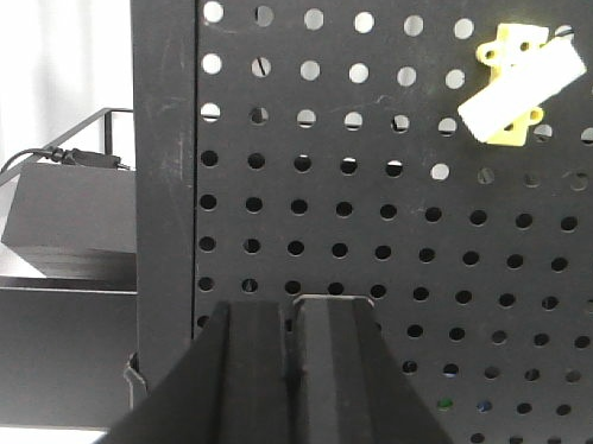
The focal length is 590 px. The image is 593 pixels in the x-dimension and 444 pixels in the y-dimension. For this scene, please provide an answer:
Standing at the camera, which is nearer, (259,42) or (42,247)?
(259,42)

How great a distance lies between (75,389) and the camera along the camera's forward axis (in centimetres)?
26.4

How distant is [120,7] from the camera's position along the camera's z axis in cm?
85.6

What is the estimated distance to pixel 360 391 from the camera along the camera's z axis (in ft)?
0.28

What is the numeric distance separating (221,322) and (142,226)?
0.11m

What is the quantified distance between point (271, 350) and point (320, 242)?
11.1 cm

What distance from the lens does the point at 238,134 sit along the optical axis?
192mm

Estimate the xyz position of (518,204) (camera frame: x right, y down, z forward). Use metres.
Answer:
(0.076, -0.006, 0.202)

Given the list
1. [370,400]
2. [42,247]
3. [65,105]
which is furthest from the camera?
[65,105]

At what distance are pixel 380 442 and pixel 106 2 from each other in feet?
2.97

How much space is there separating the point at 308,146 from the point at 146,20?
2.53 inches

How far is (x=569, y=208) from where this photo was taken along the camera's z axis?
20.2 cm

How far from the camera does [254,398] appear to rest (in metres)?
0.09

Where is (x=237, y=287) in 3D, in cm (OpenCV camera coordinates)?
(-2.1, 2.4, 21.3)

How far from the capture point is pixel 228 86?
0.608 feet

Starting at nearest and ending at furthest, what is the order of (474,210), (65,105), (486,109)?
(486,109) < (474,210) < (65,105)

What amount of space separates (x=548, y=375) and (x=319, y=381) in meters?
0.17

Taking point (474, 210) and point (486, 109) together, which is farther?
point (474, 210)

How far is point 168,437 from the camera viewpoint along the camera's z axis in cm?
7.1

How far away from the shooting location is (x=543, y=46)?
0.568 ft

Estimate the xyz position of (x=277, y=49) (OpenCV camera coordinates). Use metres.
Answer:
(-0.006, -0.054, 0.182)

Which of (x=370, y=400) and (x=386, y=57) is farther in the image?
(x=386, y=57)

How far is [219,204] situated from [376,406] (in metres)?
0.13
